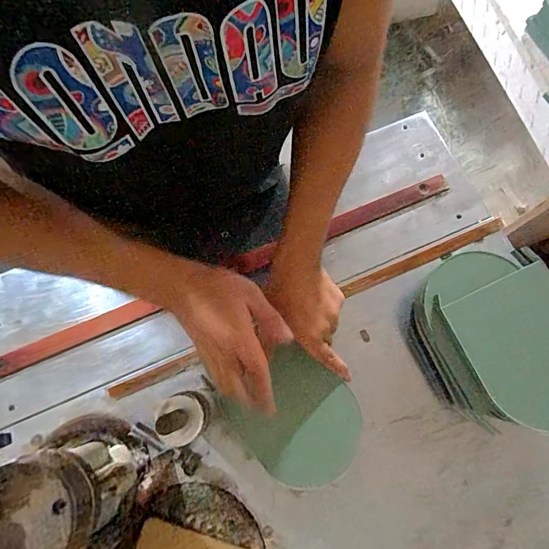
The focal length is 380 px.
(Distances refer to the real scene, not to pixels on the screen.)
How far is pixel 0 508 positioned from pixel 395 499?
0.427m

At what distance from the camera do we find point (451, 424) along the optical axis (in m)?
0.511

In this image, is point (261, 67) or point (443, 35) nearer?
point (261, 67)

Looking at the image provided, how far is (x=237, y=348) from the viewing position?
0.440 metres

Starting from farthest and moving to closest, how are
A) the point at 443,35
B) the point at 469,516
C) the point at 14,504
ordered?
the point at 443,35 > the point at 469,516 > the point at 14,504

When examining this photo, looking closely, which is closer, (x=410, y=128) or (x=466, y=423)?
(x=466, y=423)

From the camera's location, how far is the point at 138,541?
513 millimetres

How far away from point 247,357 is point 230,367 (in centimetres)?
2.2

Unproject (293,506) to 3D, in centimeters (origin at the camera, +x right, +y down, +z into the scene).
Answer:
(2.8, 29.0, 51.2)

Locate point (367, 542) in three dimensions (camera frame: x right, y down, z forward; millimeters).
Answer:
(117, 327, 494)

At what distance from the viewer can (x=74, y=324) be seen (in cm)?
60.6

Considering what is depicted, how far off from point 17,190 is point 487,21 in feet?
4.194

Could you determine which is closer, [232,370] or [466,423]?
[232,370]

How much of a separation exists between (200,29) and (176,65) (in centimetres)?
3.3

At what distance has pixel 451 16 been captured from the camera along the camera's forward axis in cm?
150.0

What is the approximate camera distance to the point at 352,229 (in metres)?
0.602

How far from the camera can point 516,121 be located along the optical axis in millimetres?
1421

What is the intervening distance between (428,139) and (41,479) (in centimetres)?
67.9

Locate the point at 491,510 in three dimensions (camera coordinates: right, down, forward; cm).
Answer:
(28.1, 30.1, 49.4)

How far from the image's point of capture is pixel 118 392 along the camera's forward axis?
0.563 m

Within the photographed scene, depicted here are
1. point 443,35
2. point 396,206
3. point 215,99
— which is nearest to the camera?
point 215,99

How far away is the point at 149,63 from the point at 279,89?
0.337ft

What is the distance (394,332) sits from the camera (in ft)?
1.786
